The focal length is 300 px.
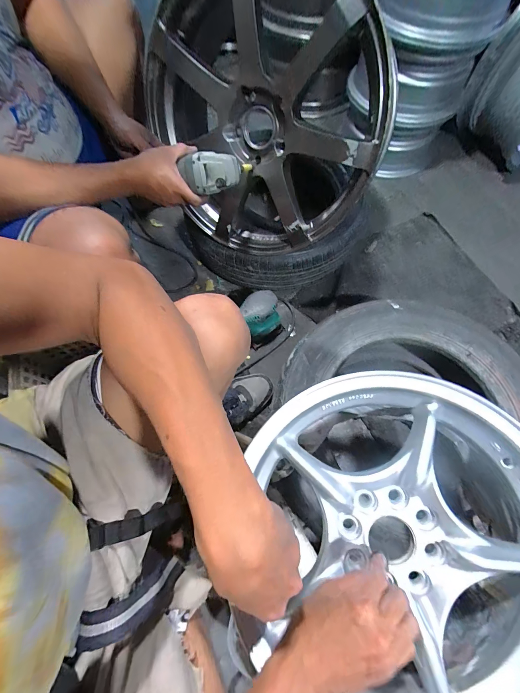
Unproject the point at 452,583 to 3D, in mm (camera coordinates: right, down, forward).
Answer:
(223, 276, 343)

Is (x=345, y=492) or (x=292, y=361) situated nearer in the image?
(x=345, y=492)

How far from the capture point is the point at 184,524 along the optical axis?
2.040 feet

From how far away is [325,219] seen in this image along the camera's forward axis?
25.41 inches

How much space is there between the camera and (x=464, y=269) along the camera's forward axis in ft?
2.966

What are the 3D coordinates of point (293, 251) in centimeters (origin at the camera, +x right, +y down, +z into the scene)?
(8.0, -22.7, 70.3)

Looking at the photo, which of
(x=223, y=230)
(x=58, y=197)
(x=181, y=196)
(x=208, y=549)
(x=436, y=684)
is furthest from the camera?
(x=223, y=230)

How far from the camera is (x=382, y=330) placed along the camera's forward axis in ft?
2.136

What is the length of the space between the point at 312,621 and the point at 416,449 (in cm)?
21.6

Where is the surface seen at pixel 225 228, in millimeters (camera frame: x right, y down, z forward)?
(-86, -291, 727)

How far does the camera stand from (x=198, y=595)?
47.7 centimetres

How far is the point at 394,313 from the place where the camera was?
651 mm

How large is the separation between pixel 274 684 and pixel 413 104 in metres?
1.072

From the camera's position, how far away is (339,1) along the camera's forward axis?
41.1 centimetres

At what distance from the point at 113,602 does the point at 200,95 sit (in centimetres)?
83.9

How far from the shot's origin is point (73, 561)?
25.9 cm

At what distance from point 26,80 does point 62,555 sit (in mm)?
689

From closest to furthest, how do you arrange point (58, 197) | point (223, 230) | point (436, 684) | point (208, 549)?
point (208, 549)
point (436, 684)
point (58, 197)
point (223, 230)

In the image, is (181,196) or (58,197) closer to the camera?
(58,197)

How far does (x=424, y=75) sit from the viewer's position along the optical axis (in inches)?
26.19

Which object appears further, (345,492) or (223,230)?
(223,230)

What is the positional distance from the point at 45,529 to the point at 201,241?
71.0 centimetres

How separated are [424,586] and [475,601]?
0.149 metres
